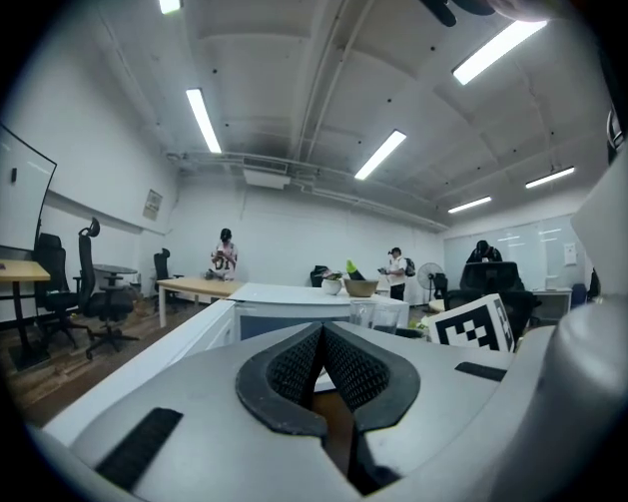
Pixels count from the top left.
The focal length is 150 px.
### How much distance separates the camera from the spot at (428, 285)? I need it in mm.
Approximately 3889 millimetres.

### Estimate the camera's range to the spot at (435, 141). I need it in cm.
Approximately 212.8 centimetres.

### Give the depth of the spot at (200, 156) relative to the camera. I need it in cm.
Approximately 249.2 centimetres.

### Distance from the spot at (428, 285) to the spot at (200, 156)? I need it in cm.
Approximately 687.8 centimetres.

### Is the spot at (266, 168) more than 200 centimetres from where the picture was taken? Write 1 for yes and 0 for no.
1

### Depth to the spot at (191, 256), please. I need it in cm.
Approximately 292.3 centimetres.

